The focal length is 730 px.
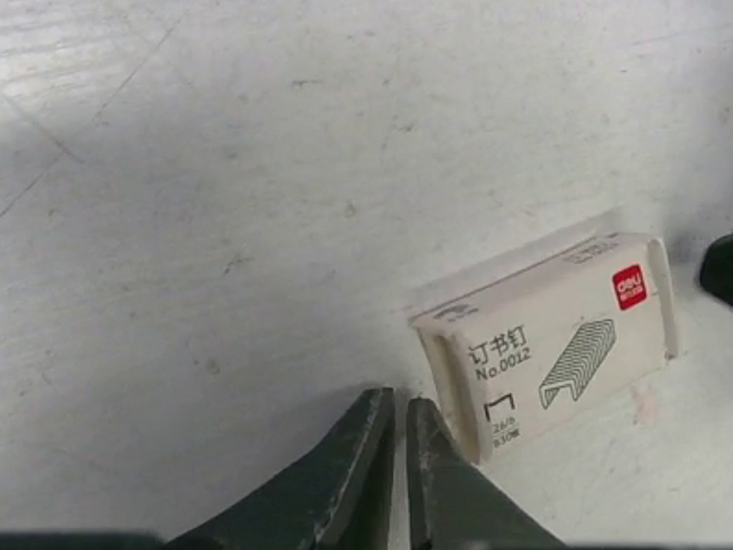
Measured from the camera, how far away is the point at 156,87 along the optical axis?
12.6 centimetres

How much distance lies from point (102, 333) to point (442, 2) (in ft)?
0.29

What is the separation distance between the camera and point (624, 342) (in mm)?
154

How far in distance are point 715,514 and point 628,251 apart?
10.2cm

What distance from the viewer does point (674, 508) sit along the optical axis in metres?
0.19

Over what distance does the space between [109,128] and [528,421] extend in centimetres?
9.5

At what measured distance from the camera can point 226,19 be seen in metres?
0.13

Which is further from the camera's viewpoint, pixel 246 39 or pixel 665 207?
pixel 665 207

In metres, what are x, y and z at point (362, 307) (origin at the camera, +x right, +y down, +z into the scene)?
(-0.001, 0.007, 0.147)

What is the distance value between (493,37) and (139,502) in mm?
114

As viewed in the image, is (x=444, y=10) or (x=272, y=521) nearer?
(x=272, y=521)

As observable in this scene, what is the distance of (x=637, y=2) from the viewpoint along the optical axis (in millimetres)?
165

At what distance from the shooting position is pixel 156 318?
0.429 feet

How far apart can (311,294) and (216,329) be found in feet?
0.06

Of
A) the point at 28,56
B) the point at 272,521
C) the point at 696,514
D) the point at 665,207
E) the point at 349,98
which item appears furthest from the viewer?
the point at 696,514

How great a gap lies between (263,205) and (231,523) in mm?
69

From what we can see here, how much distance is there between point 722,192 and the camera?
0.18 metres

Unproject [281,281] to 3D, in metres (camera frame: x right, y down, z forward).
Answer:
(-0.016, 0.001, 0.139)

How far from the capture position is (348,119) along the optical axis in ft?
0.46

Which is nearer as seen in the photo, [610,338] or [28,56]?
[28,56]

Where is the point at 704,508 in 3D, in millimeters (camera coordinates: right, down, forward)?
(98, 68, 199)

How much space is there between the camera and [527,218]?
0.16 meters

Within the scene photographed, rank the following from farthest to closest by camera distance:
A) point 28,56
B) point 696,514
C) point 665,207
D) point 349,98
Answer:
point 696,514 > point 665,207 > point 349,98 > point 28,56
